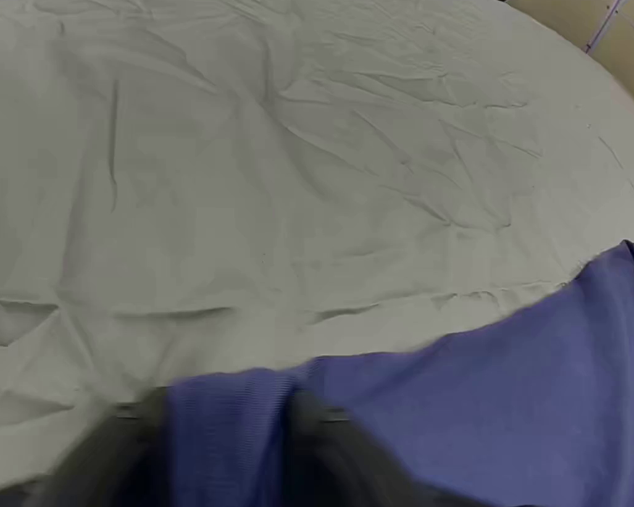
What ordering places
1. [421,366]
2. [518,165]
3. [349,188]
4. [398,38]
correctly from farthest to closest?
1. [398,38]
2. [518,165]
3. [349,188]
4. [421,366]

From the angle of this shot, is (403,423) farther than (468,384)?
No

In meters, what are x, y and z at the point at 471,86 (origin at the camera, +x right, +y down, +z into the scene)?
(0.145, -0.144, 0.278)

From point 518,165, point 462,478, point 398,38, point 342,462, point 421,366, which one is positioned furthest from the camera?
point 398,38

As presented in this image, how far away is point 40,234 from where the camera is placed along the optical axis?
0.109m

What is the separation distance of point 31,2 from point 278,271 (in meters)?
0.350

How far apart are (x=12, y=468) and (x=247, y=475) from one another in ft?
0.259

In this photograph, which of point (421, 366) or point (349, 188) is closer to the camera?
point (421, 366)

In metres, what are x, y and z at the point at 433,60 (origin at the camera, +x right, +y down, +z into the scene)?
(0.113, -0.170, 0.282)

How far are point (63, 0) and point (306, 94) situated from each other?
0.256 metres

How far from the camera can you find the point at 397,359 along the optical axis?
13.0 cm

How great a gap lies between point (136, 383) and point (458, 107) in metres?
0.272

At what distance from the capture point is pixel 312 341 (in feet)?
0.410

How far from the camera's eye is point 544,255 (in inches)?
7.52

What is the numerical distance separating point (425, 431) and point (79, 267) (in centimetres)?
13.9

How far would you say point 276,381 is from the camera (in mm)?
104

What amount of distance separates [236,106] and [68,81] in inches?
4.11

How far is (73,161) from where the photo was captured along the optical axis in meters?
0.129

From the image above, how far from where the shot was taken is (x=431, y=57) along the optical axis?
284 mm

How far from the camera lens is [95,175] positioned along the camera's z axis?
12.9 cm

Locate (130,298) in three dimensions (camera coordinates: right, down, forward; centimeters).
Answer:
(-6.5, 1.7, 11.1)

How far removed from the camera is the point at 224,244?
0.133m

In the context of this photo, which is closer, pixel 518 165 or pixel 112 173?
pixel 112 173
